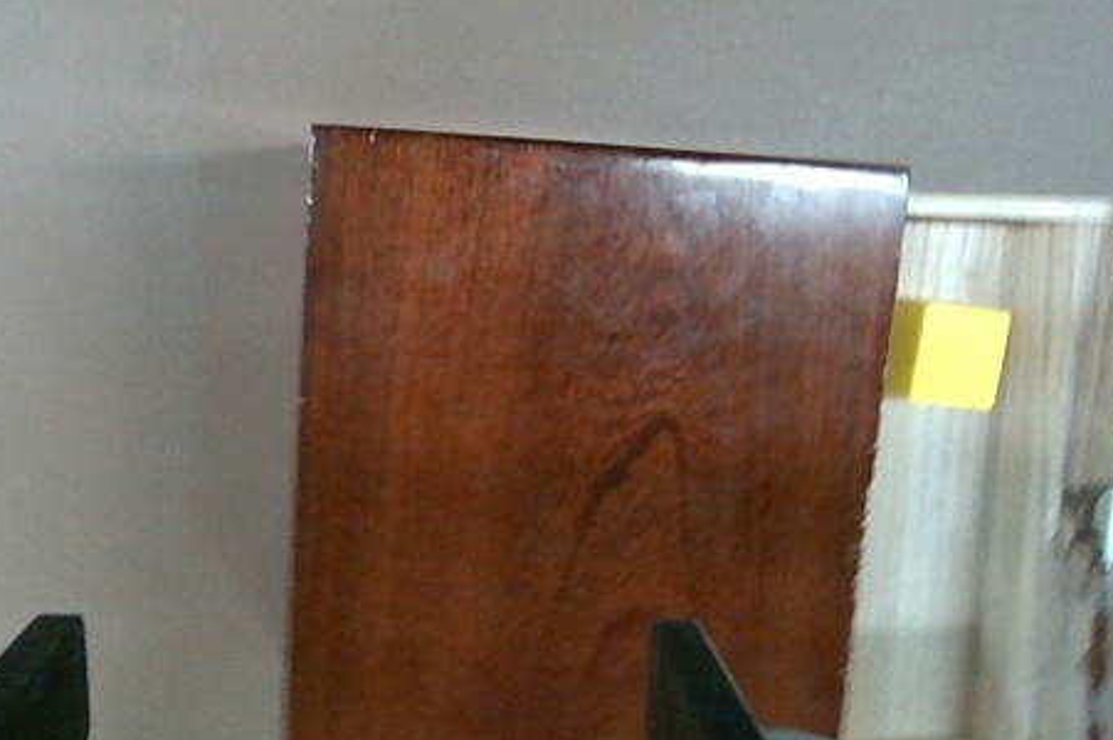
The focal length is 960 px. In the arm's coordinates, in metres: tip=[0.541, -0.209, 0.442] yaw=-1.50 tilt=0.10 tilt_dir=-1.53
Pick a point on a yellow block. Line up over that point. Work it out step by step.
Yellow block: at (948, 346)
Going straight down, the gripper lands at: (348, 407)
Gap right in the image: about 0.293 m
Gap up in the image: about 0.009 m
Image right, in the arm's axes = (cos(yaw), sin(yaw)) = (cos(-1.50), sin(-1.50)) = (0.071, -0.997)
Image up, in the arm's axes = (-sin(yaw), cos(yaw)) = (0.997, 0.071)
Move = gap right * image right + gap up * image up = 0.293 * (0.071, -0.997) + 0.009 * (0.997, 0.071) = (0.030, -0.291) m
Goal = tip + move = (0.541, -0.209) + (0.030, -0.291) = (0.571, -0.500) m
Length of the move = sqrt(0.030^2 + (-0.291)^2) = 0.293 m
Lined up to begin with (within 0.02 m)? 0.293 >= 0.02, so no
